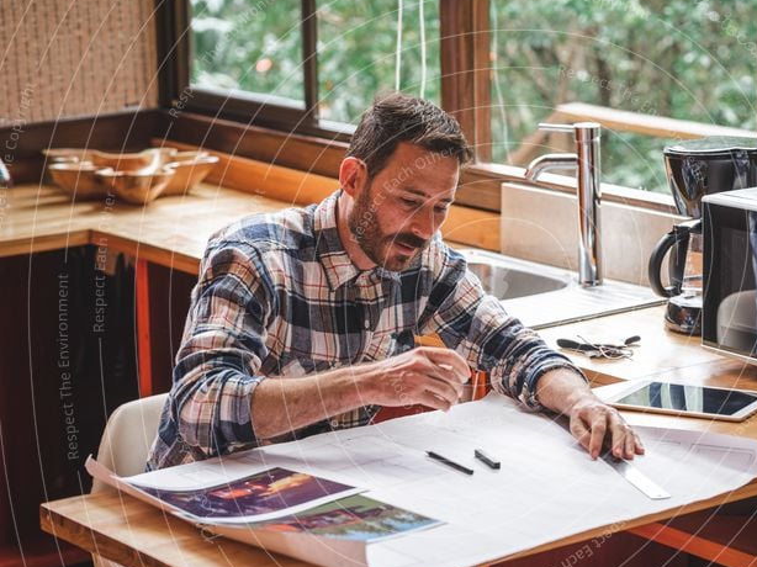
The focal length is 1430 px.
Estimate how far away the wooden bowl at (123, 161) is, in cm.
363.9
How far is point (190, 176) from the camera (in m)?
3.72
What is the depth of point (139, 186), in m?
3.57
